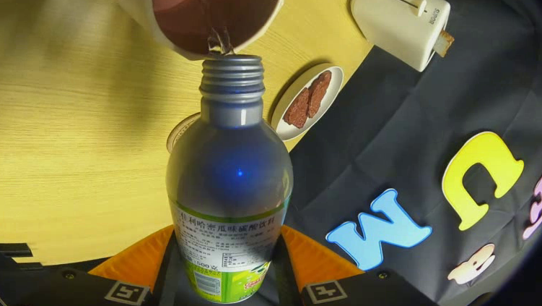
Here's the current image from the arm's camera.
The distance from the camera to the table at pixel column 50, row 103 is 14.7cm.
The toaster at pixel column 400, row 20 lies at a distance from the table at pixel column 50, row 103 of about 48.4cm.
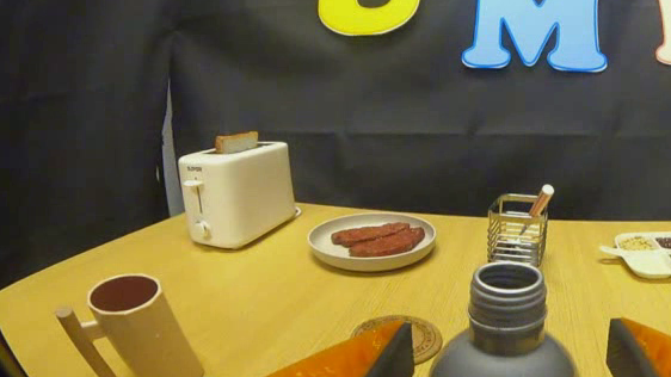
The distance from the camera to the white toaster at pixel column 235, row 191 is 63.1cm.
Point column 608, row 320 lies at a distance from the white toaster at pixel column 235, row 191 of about 55.7cm.
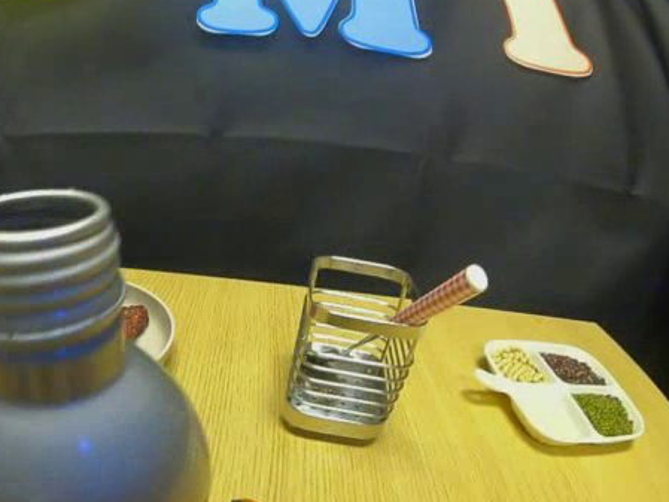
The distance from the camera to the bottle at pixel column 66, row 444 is 6.1cm.
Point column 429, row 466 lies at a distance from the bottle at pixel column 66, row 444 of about 26.4cm.
